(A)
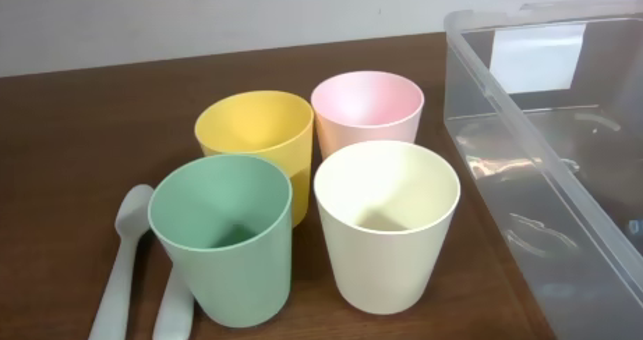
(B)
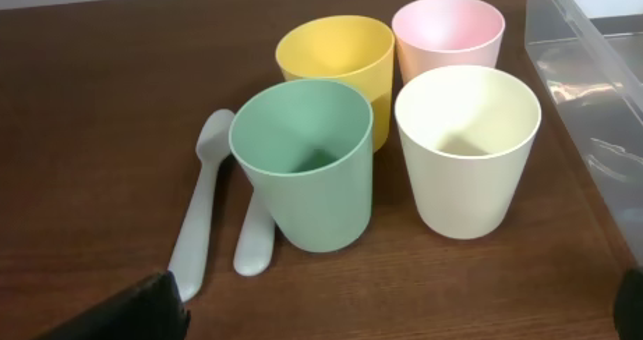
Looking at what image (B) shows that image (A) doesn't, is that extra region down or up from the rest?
down
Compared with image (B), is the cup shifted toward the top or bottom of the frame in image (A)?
bottom
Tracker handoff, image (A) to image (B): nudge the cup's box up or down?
up
